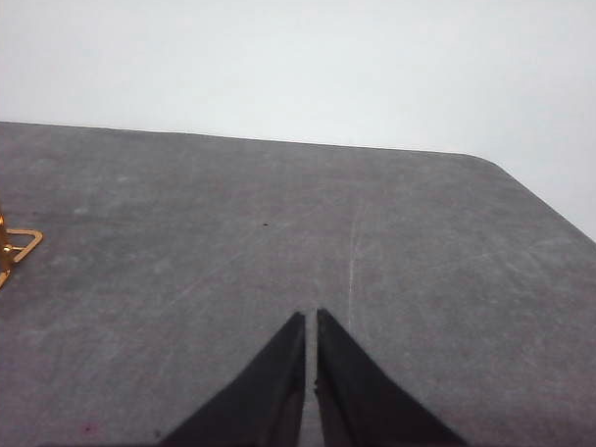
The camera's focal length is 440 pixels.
Find the distance between pixel (36, 430) and the camera.

~24.0 centimetres

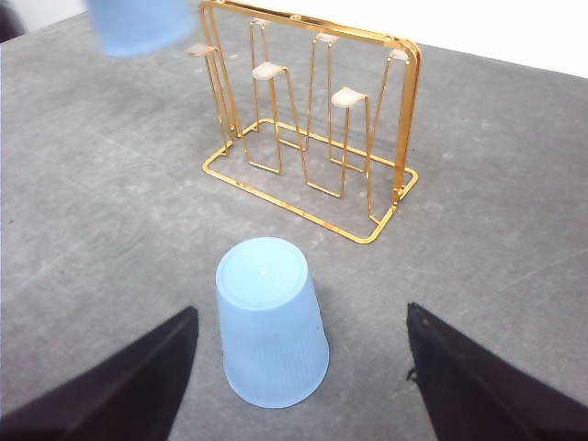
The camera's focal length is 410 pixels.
Find the distance between pixel (326, 159) and the camera.

~50.1 centimetres

